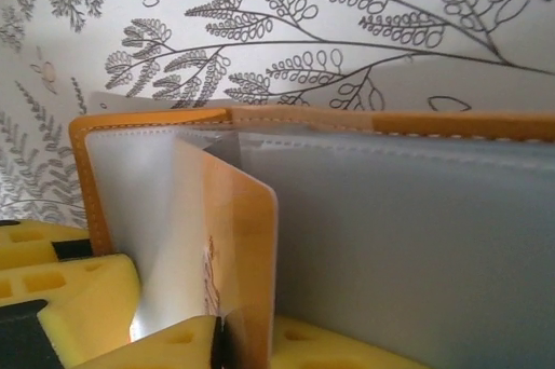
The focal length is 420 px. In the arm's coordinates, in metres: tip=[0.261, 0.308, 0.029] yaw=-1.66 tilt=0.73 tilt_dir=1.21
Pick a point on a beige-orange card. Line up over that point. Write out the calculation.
Beige-orange card: pixel (239, 205)
Where the gripper would land: (239, 333)
Error right in the picture ≈ 0.004 m
Error up in the picture ≈ 0.032 m
Picture right, in the arm's axes = (cos(yaw), sin(yaw)) = (cos(-1.66), sin(-1.66)) = (-0.089, -0.996)
Picture up, in the arm's axes = (-sin(yaw), cos(yaw)) = (0.996, -0.089)
Move = error right × picture right + error up × picture up = 0.004 × (-0.089, -0.996) + 0.032 × (0.996, -0.089) = (0.032, -0.007) m
Goal = tip + move = (0.261, 0.308) + (0.032, -0.007) = (0.293, 0.301) m
Distance to move = √(0.032² + (-0.007)²) = 0.033 m
Lined up to begin with (within 0.02 m)? 0.033 ≥ 0.02, so no
